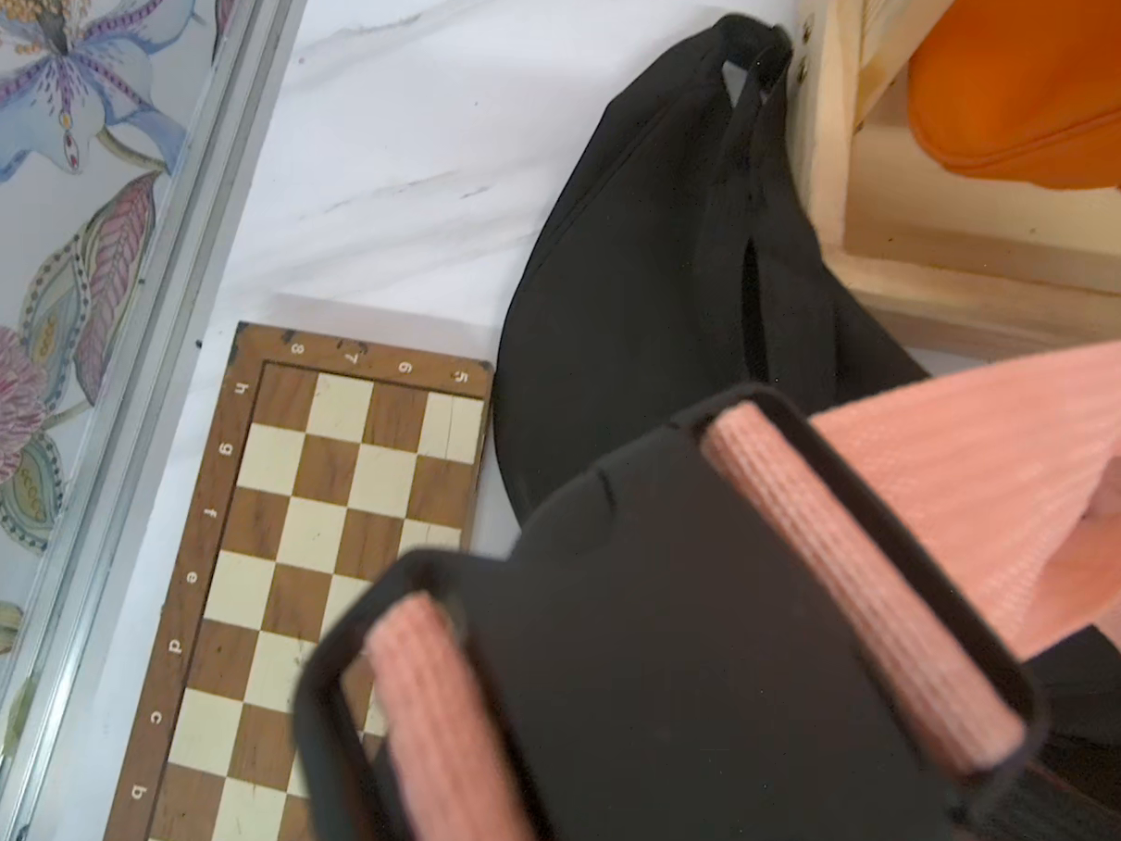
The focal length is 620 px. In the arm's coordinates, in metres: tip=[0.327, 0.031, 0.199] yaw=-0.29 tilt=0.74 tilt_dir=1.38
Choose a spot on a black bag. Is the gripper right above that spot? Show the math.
Black bag: pixel (679, 293)
Spot straight below the gripper: (549, 583)
Gap right in the image ≈ 0.058 m
Gap up in the image ≈ 0.110 m
Image right, in the arm's axes = (cos(yaw), sin(yaw)) = (cos(-0.29), sin(-0.29)) = (0.958, -0.286)
Image up, in the arm's axes = (-sin(yaw), cos(yaw)) = (0.286, 0.958)
Move = gap right · image right + gap up · image up = 0.058 · (0.958, -0.286) + 0.110 · (0.286, 0.958) = (0.087, 0.089) m
Goal = tip + move = (0.327, 0.031) + (0.087, 0.089) = (0.414, 0.120) m
Distance to move = √(0.087² + 0.089²) = 0.124 m
Lined up (within 0.02 m)? 0.124 ≥ 0.02, so no
